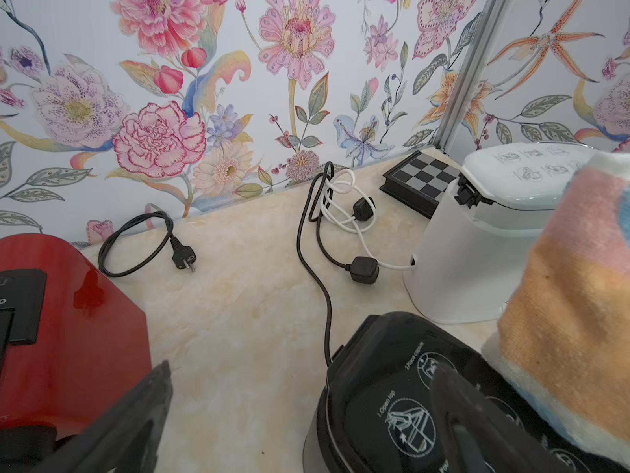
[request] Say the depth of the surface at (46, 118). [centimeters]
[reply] approx. 36.8 cm
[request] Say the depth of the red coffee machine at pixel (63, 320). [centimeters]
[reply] approx. 23.3 cm
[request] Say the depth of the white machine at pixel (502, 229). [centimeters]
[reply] approx. 30.4 cm
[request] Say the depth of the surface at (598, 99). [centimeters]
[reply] approx. 53.1 cm
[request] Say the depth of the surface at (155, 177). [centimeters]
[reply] approx. 50.0 cm
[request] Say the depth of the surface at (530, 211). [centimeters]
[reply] approx. 28.4 cm
